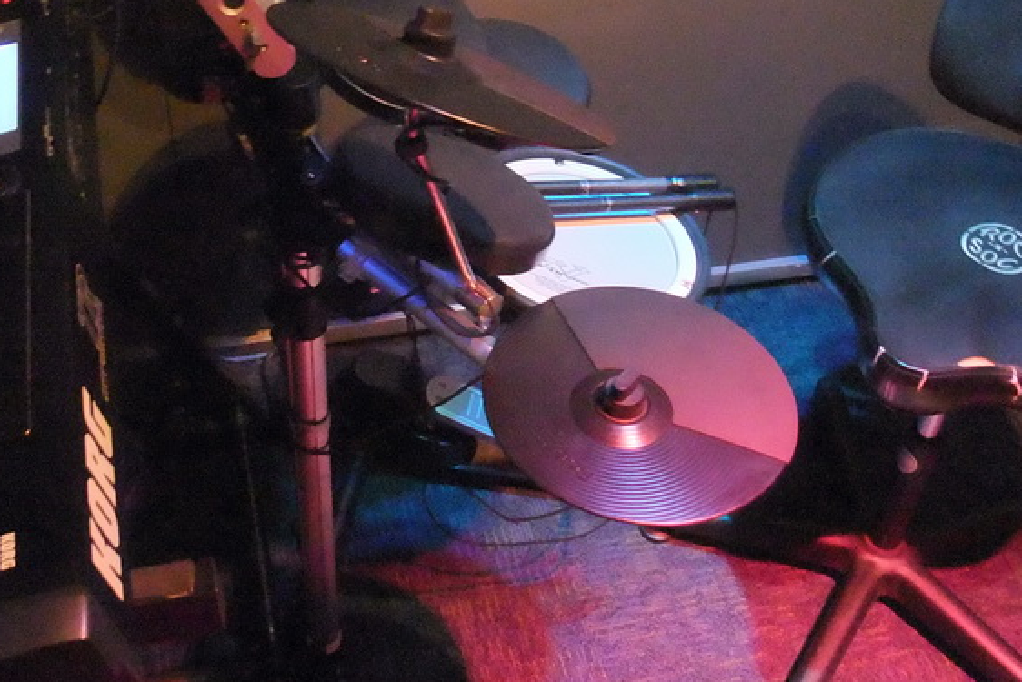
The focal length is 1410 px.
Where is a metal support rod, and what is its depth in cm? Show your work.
Pixel: (313, 466)
Edges: (299, 253), (326, 651)
Size in pixels = √((326 - 299)² + (651 - 253)²) = 399 px
Actual size ≈ 44.6 cm
Distance = focal length × actual size / size in pixels = 1410 × 44.6 / 399 = 157.6 cm
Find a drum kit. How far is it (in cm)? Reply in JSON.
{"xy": [553, 308], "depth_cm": 133.1}
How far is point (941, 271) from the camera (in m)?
1.794
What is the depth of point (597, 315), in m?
1.321
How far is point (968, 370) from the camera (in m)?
1.659
